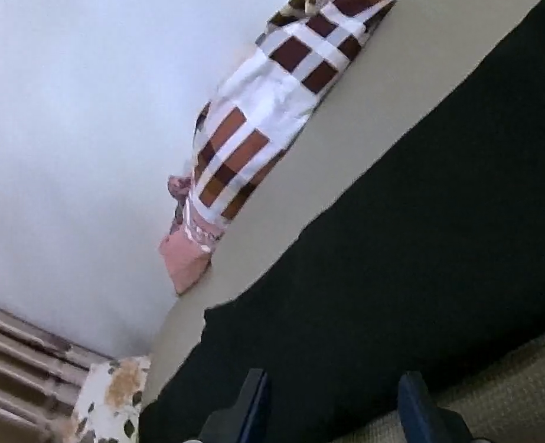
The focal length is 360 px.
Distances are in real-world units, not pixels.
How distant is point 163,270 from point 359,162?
0.746 m

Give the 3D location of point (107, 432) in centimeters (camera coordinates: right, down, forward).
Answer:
(-46.6, 52.6, 76.8)

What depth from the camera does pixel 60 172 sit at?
0.737 m

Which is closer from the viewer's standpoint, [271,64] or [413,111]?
[413,111]

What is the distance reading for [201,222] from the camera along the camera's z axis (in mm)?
654

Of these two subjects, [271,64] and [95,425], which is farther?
[95,425]

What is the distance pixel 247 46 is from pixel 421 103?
17.68 inches

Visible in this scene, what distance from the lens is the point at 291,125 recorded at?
1.798 ft

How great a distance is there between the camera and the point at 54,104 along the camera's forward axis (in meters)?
0.627

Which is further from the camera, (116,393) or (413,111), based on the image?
(116,393)

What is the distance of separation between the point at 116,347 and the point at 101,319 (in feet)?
0.540

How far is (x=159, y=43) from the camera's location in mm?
574

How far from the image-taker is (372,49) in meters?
0.444

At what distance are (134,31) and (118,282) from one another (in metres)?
0.675

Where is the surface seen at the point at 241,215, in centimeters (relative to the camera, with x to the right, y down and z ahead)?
(-5.3, -1.1, 60.4)

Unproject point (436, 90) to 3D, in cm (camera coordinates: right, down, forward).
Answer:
(11.8, -10.4, 24.0)

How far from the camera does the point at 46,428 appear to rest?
0.935m

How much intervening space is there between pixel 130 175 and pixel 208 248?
0.254 metres

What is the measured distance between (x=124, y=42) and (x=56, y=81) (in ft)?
0.564

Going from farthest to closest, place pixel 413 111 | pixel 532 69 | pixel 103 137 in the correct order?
pixel 103 137, pixel 413 111, pixel 532 69

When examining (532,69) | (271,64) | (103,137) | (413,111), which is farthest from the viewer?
(103,137)

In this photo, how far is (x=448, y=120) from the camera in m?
0.193

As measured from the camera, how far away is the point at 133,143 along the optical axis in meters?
0.700
